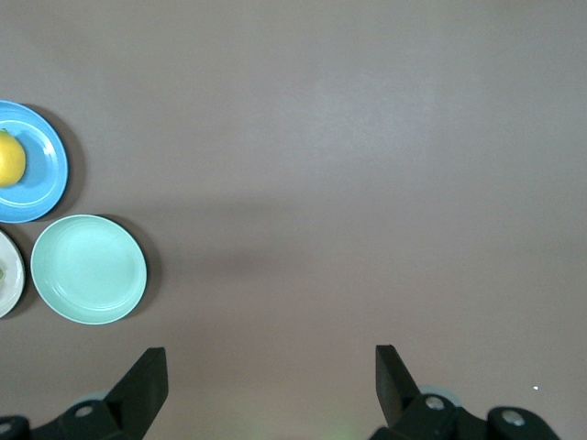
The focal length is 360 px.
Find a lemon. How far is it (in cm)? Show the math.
Location: (10, 159)
Endpoints: (13, 137), (13, 184)
Apparent size = 184 - 137 = 47 px
Real size ~ 7.6 cm
Depth = focal length * real size / apparent size = 360 * 7.6 / 47 = 58.2 cm
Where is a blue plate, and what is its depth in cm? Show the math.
Location: (46, 175)
Endpoints: (34, 111), (34, 220)
Apparent size = 220 - 111 = 109 px
Real size ~ 18.2 cm
Depth = focal length * real size / apparent size = 360 * 18.2 / 109 = 60.1 cm
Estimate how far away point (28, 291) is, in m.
0.65
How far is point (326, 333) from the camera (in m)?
0.66
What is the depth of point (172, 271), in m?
0.64
